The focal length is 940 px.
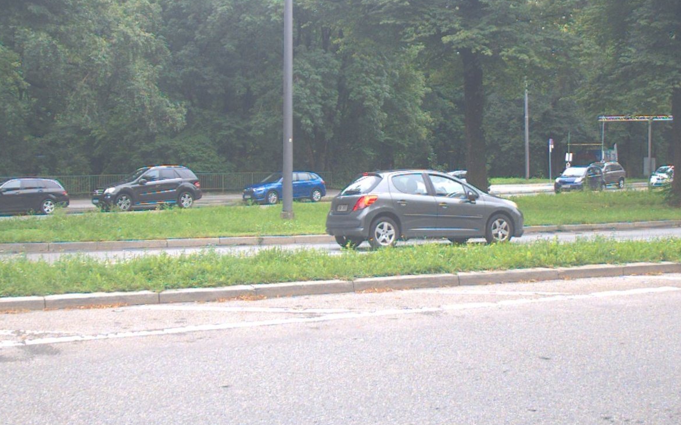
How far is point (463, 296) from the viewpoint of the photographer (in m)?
10.5

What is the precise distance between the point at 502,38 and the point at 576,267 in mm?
19074

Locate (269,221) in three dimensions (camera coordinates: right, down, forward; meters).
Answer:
(-1.65, 0.20, 21.93)

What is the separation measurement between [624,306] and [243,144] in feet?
144

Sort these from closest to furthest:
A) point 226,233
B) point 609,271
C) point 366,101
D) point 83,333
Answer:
point 83,333 < point 609,271 < point 226,233 < point 366,101

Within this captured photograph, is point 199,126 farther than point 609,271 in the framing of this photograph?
Yes

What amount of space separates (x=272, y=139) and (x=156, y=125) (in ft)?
35.5

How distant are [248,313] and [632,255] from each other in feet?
20.1

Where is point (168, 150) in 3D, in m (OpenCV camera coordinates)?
(-9.58, -3.29, 52.33)

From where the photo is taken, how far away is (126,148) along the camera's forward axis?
5707 cm

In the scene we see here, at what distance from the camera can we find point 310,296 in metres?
10.6

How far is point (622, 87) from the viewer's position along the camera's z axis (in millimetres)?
28913

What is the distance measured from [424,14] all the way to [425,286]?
1664 centimetres

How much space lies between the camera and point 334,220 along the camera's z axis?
679 inches

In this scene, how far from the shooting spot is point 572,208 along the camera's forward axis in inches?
1105

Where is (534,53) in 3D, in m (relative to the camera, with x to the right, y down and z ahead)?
(6.11, -4.76, 29.23)

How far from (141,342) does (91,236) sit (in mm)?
11408

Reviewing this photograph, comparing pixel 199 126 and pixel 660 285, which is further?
pixel 199 126

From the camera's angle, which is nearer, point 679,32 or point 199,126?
point 679,32

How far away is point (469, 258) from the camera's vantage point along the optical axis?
12.1 meters

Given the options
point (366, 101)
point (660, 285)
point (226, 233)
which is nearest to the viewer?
point (660, 285)

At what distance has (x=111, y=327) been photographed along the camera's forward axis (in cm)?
861

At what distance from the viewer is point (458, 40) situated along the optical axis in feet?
85.0
